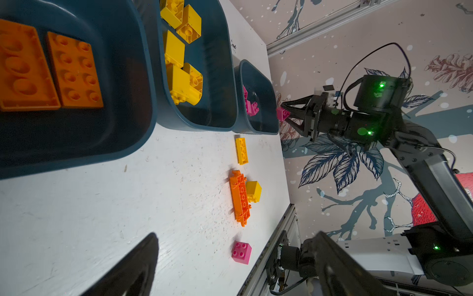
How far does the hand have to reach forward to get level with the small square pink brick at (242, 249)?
16.0 centimeters.
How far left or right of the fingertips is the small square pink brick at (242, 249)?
Right 1.7 centimeters.
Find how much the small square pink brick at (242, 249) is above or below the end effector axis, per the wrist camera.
Down 25.5 centimeters.
